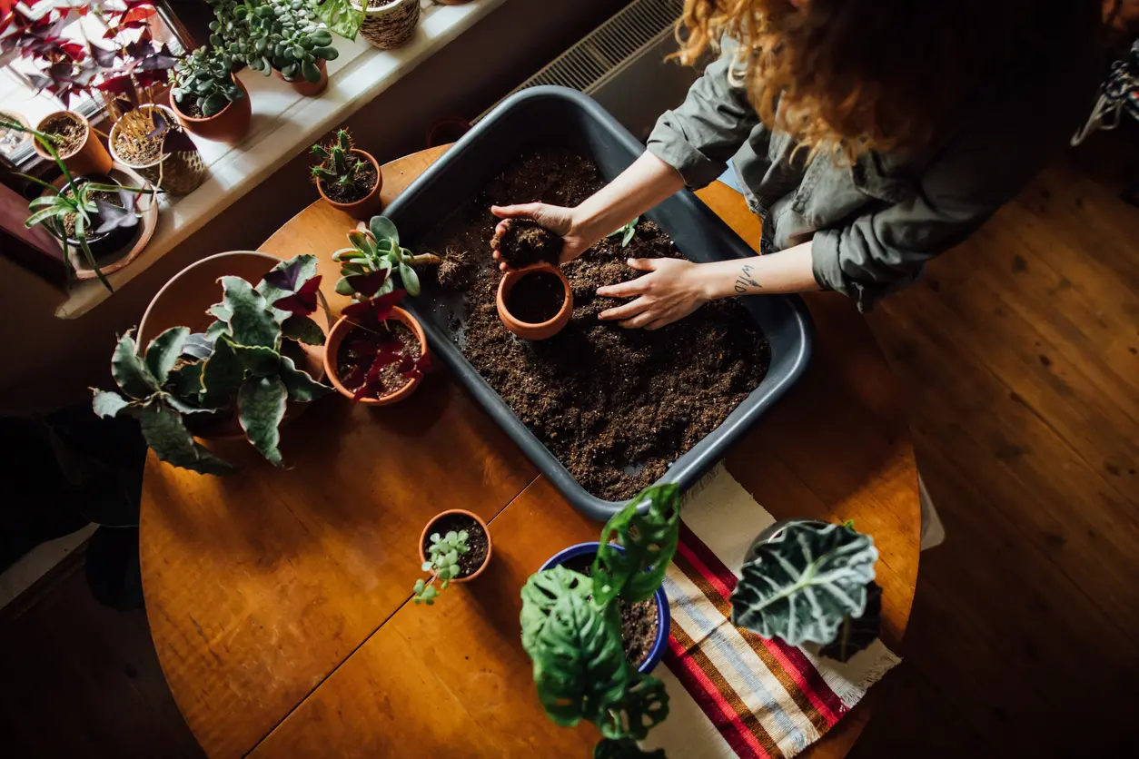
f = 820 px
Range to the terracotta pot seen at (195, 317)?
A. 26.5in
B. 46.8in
B
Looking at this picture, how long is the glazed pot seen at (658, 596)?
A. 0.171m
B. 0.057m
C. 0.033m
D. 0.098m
A
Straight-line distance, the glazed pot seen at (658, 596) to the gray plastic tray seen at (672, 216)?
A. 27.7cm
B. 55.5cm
B
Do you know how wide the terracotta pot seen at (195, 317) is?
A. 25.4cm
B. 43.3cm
A
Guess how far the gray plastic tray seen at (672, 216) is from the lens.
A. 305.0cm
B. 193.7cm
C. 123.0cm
C
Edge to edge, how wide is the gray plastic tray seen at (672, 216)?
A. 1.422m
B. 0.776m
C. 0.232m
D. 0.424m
D
